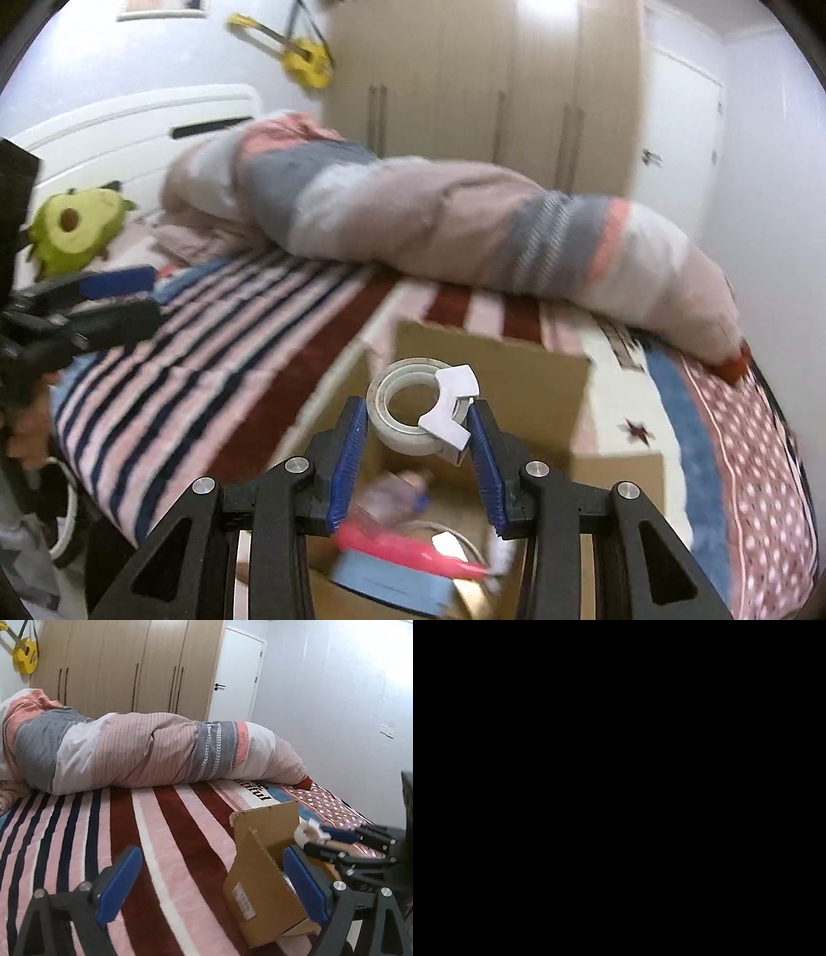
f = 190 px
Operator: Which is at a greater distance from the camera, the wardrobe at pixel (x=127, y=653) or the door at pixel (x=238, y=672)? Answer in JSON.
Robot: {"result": "door"}
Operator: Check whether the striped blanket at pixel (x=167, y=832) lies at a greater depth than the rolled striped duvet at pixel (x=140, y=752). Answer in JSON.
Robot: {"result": false}
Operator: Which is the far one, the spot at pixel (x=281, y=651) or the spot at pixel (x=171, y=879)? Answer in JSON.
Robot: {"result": "spot at pixel (x=281, y=651)"}
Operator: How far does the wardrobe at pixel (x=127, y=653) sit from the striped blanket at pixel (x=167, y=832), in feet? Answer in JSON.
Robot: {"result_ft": 6.3}
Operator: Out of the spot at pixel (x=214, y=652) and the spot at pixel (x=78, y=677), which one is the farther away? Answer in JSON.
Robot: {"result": "spot at pixel (x=214, y=652)"}
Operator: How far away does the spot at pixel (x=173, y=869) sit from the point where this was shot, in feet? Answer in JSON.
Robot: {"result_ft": 1.2}
